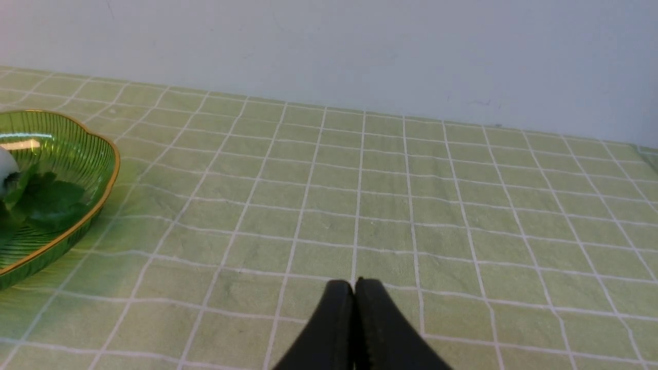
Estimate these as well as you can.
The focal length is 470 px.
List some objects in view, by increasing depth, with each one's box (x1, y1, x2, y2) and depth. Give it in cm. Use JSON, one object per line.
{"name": "green leaf", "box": [0, 202, 21, 248], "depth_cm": 32.7}
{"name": "green leaf", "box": [12, 176, 86, 232], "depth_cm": 34.9}
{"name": "white round object", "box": [0, 146, 19, 199], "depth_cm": 35.0}
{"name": "green leaf", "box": [4, 162, 40, 211], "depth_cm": 35.1}
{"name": "green leaf", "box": [25, 172, 57, 192], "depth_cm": 36.9}
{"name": "green glass bowl", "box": [0, 110, 120, 290], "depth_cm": 38.9}

